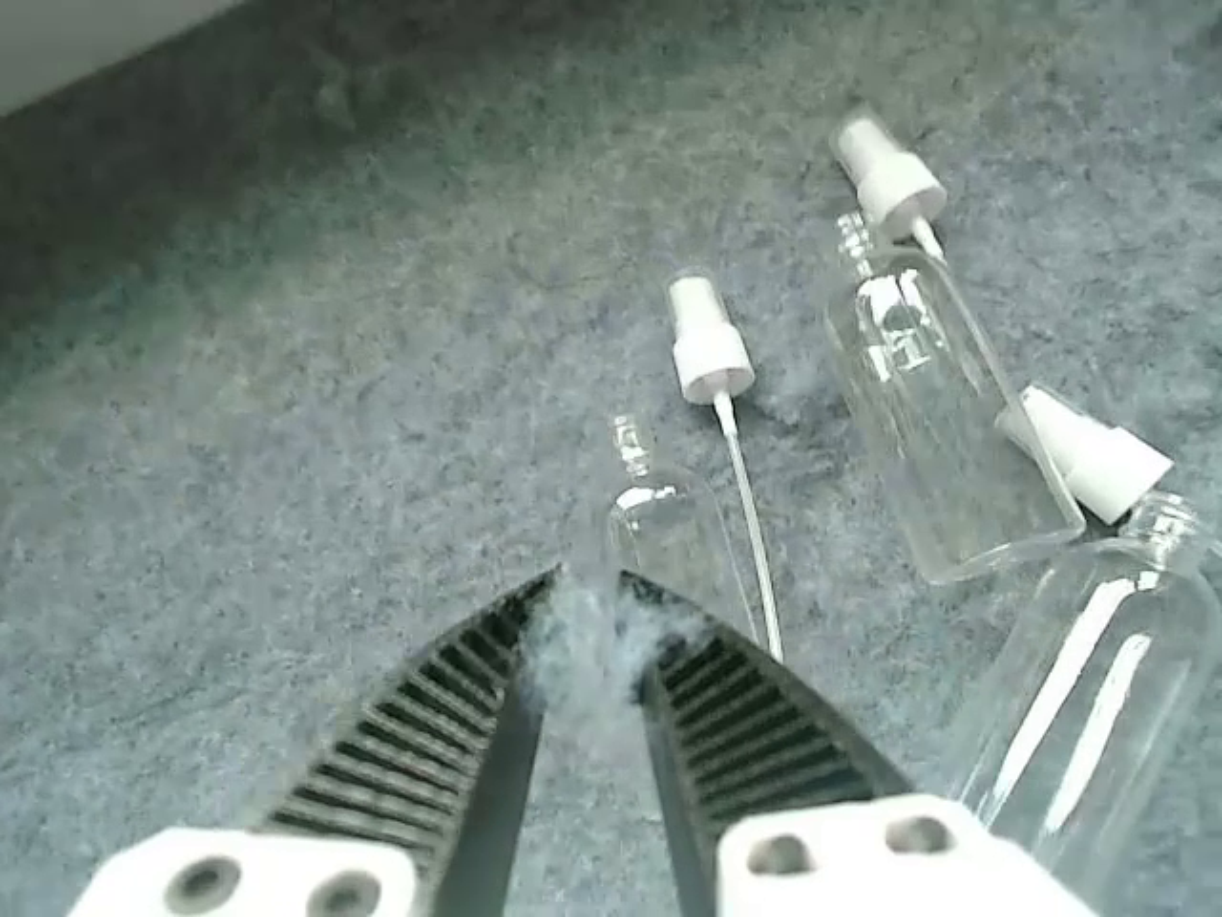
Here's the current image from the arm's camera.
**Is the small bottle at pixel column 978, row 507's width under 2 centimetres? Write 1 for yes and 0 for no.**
0

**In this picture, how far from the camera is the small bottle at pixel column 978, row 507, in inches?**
About 9.9 inches

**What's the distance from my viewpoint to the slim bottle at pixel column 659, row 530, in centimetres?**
About 26.9 centimetres

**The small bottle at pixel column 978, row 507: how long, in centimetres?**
About 11.3 centimetres

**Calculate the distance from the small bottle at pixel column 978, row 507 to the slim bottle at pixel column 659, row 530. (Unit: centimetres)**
About 9.4 centimetres

